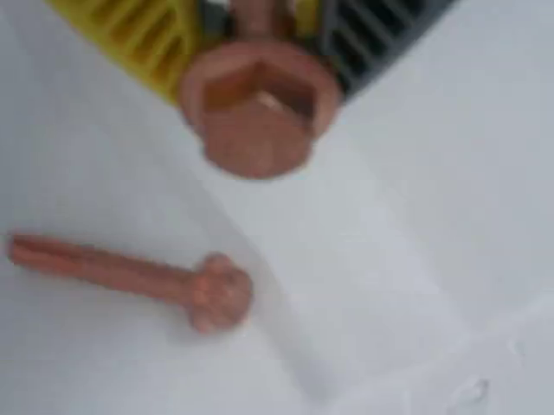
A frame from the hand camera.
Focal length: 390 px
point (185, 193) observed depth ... 21.0 cm
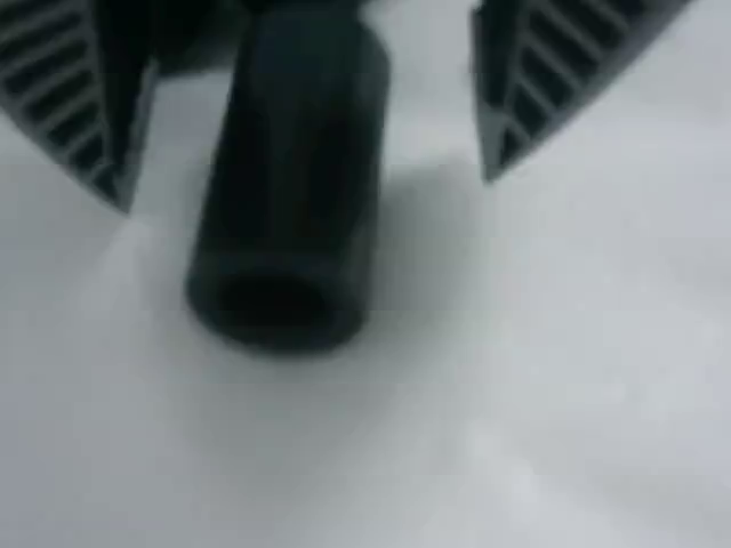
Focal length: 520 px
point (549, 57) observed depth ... 7.2 cm
